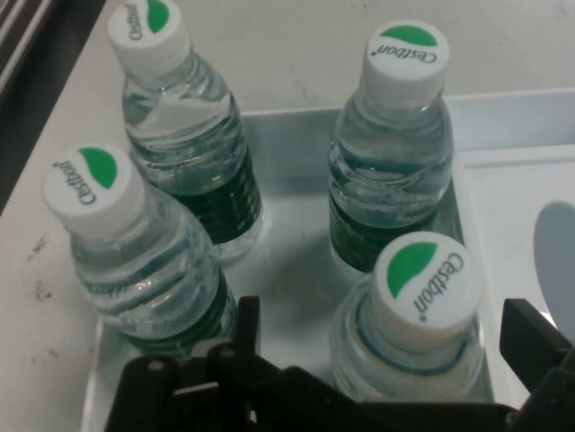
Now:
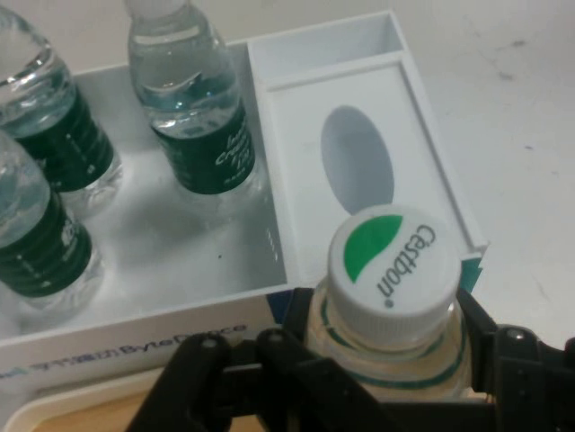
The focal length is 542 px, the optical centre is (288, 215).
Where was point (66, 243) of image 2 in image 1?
[222, 324]
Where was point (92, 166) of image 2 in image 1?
[243, 222]
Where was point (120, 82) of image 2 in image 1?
[281, 126]
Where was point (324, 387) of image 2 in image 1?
on the gripper
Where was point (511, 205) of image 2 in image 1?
out of view
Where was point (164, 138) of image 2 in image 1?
[349, 219]
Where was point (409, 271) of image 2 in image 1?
moved
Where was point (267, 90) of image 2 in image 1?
[465, 167]
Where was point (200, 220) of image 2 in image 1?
[348, 292]
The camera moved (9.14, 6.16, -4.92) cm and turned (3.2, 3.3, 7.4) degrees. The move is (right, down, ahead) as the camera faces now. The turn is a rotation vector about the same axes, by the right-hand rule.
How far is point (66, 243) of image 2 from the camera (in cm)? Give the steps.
Match in image 1: (222, 324)
Lens distortion: small
Without the rotation = (222, 324) rotated by (-3.2, -3.3, -7.4) degrees = (206, 367)
Parallax in x = 206 - 66 = 140 px
Pixels from centre = 206 - 288 = -82 px
Depth = (focal length * move right - pixels from centre * move ahead) / parallax = (542 * 9.14 - (-82) * (-4.92)) / 140 = (4953.88 - 403.44) / 140 = 4550.44 / 140 = 32.5 cm
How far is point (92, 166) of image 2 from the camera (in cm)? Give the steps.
Match in image 1: (243, 222)
Lens distortion: small
Without the rotation = (243, 222) rotated by (-3.2, -3.3, -7.4) degrees = (215, 260)
Parallax in x = 215 - 92 = 123 px
Pixels from centre = 215 - 288 = -73 px
Depth = (focal length * move right - pixels from centre * move ahead) / parallax = (542 * 9.14 - (-73) * (-4.92)) / 123 = (4953.88 - 359.16) / 123 = 4594.72 / 123 = 37.4 cm
